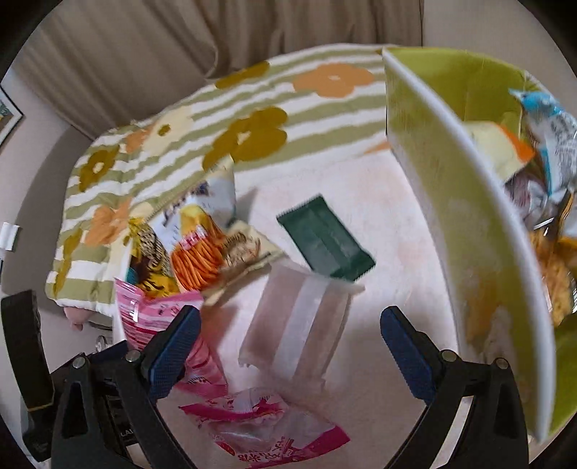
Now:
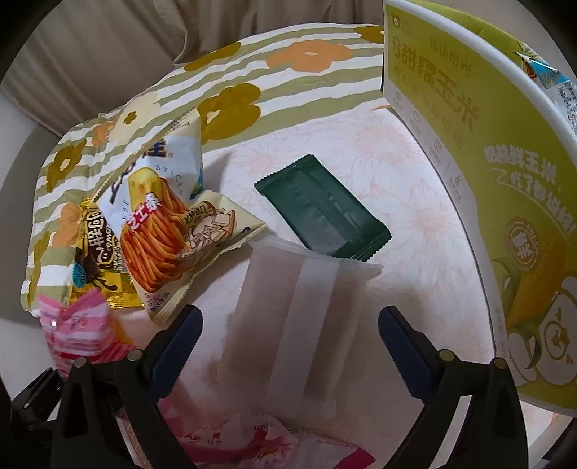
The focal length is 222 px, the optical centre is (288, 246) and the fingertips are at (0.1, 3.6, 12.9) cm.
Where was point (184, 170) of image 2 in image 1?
[223, 206]
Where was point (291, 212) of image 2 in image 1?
[302, 241]
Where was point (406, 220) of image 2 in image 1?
[389, 252]
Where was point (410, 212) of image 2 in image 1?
[393, 246]
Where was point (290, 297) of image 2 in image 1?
[292, 304]
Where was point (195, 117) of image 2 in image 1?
[230, 163]
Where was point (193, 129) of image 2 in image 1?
[228, 174]
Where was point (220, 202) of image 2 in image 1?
[249, 232]
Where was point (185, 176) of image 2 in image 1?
[223, 211]
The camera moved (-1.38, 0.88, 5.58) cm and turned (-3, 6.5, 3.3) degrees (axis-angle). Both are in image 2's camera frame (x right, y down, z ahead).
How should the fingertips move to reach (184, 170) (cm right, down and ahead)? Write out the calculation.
In image 1: (223, 206)
Lens distortion: too large to triangulate
Estimated depth ≈ 13.9 cm
Right of the camera ≈ -7.4 cm
Down from the camera ≈ -5.4 cm
Offset = (right, down, depth) - fingertips = (-7.4, -5.4, 13.9) - (0.1, 3.6, 12.9) = (-7.5, -9.0, 1.0) cm
Between the fingers? no
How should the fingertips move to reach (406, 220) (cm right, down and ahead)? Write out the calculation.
In image 1: (389, 252)
Lens distortion: too large to triangulate
Estimated depth ≈ 14.1 cm
Right of the camera ≈ 8.4 cm
Down from the camera ≈ -1.8 cm
Offset = (right, down, depth) - fingertips = (8.4, -1.8, 14.1) - (0.1, 3.6, 12.9) = (8.3, -5.4, 1.2) cm
Between the fingers? no
